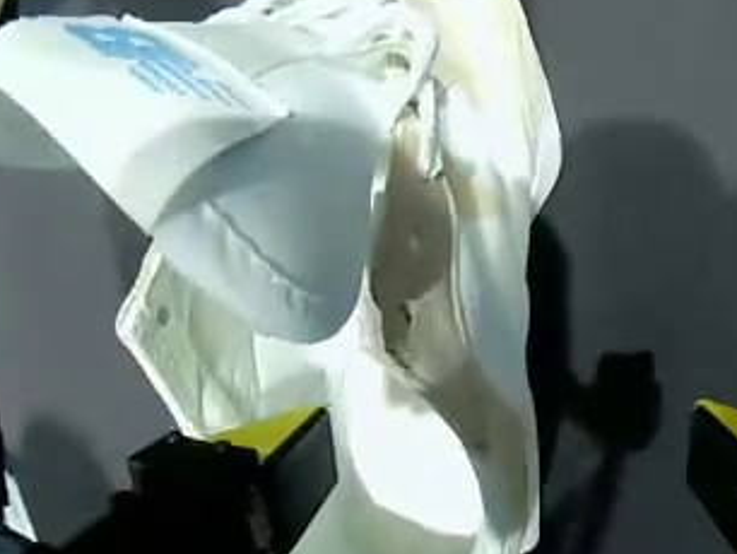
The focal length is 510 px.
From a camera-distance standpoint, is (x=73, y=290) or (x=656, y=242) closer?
(x=656, y=242)

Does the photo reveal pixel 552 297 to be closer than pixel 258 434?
No

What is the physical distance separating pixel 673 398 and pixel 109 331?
0.278 metres

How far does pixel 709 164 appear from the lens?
0.163 meters

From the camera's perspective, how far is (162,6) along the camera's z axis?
248 mm

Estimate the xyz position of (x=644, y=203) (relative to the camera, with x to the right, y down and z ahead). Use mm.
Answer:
(104, -28, 173)

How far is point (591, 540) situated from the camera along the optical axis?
183mm

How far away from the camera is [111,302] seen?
25.7 centimetres

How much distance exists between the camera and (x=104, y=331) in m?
0.261

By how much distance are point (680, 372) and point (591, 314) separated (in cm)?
4.4

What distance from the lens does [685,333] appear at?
0.169 metres

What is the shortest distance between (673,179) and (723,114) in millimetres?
37

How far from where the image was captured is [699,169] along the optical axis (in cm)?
16.5

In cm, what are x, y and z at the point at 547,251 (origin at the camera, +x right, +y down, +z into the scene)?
(6.8, -0.9, 18.6)

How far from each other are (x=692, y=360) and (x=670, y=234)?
5.1 cm

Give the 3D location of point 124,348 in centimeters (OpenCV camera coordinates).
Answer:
(-13.6, 4.0, 25.6)

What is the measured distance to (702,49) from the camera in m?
0.161

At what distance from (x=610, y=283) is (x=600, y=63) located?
8.9 cm

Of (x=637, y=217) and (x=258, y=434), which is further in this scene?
(x=637, y=217)

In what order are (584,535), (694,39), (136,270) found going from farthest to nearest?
(136,270), (584,535), (694,39)

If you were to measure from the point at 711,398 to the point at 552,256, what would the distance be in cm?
8.9

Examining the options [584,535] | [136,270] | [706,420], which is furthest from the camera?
[136,270]

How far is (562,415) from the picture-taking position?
186 mm
